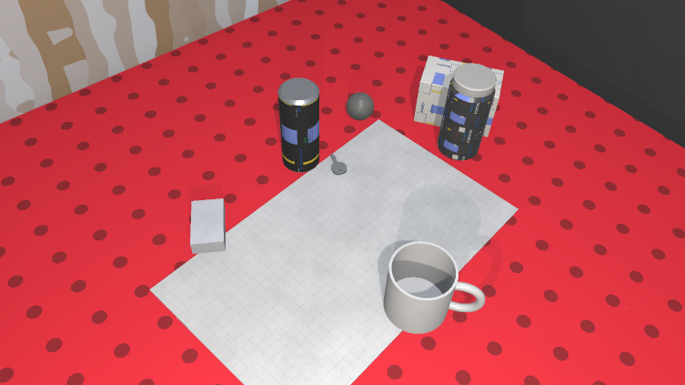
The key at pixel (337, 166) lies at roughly 34 inches from the camera.
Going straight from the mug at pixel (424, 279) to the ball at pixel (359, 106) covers 12 inches.
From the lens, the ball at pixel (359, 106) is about 35 inches away.
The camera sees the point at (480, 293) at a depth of 26 inches.
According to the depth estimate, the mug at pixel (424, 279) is 29 inches from the camera.
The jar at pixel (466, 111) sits 32 inches from the camera.
